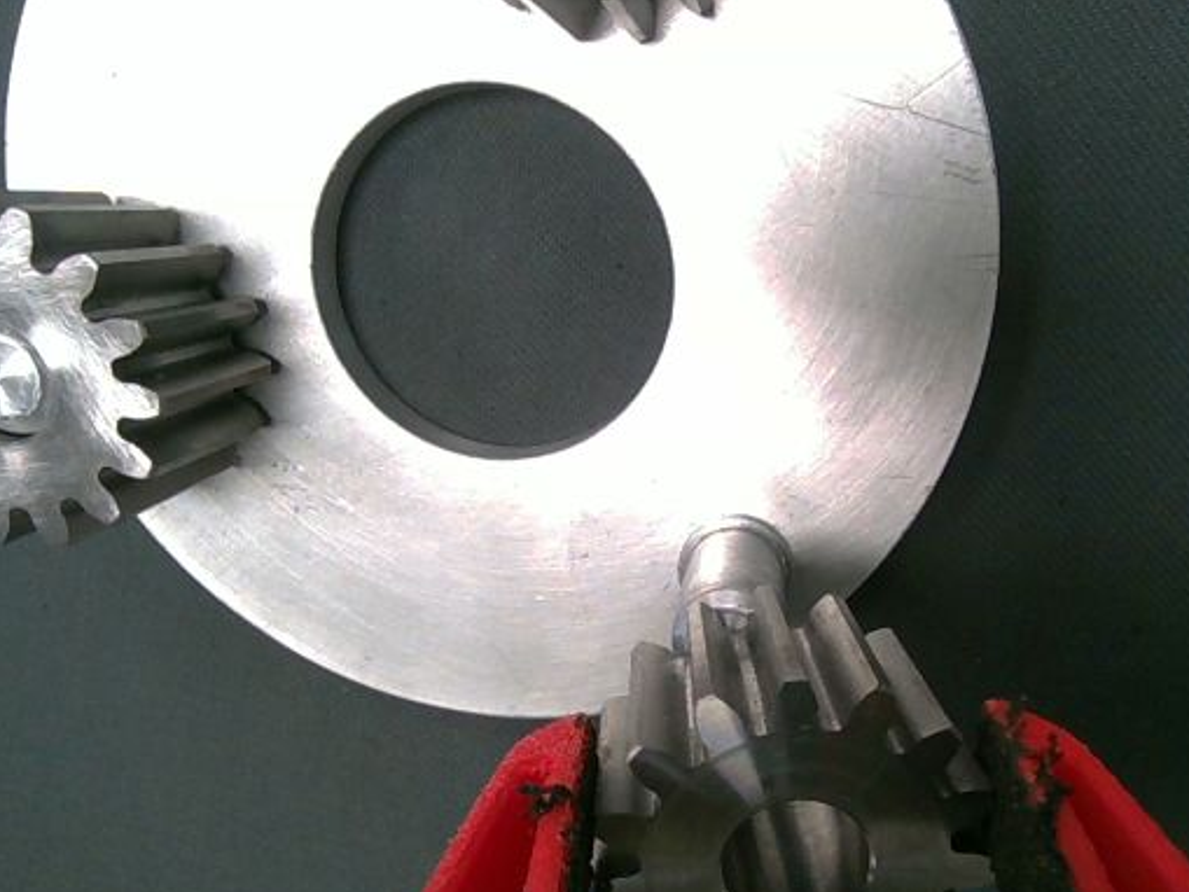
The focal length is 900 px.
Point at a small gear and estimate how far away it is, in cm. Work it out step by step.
Location: (101, 367)
Edges: (113, 201), (113, 521)
Apparent span = 521 - 201 = 320 px
True span ~ 3.9 cm
Distance from the camera = focal length * true span / apparent span = 900 * 3.9 / 320 = 11.0 cm
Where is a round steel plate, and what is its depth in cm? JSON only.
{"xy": [802, 129], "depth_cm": 11.6}
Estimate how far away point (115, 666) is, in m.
0.152
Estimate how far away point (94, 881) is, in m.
0.166
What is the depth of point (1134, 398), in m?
0.131
